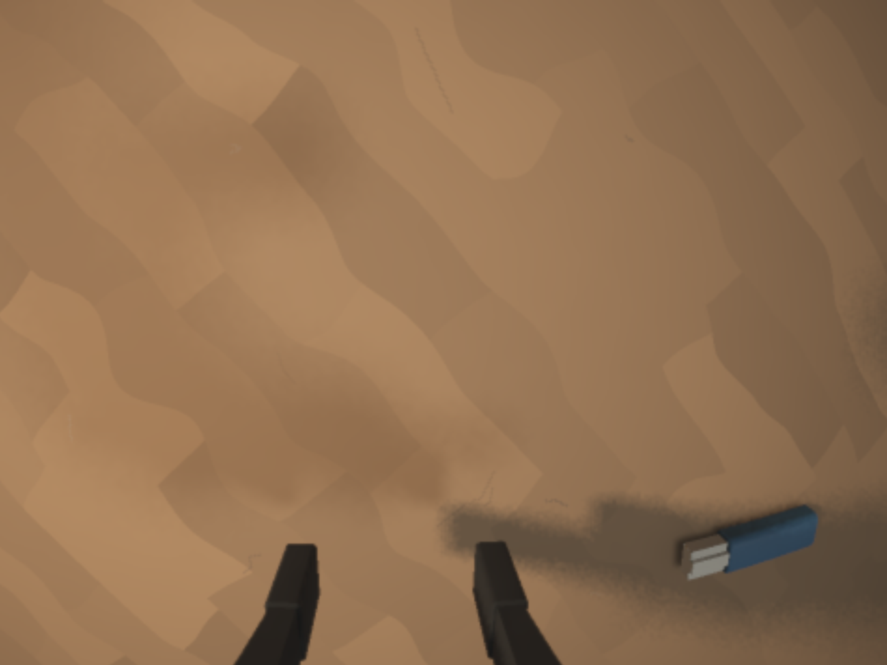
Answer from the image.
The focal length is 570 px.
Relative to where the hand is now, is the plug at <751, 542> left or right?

It's right for the plug at <751, 542>.

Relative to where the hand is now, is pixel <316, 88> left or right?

It's left for pixel <316, 88>.

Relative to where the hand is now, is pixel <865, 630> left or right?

It's right for pixel <865, 630>.

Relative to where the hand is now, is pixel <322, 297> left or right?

It's left for pixel <322, 297>.

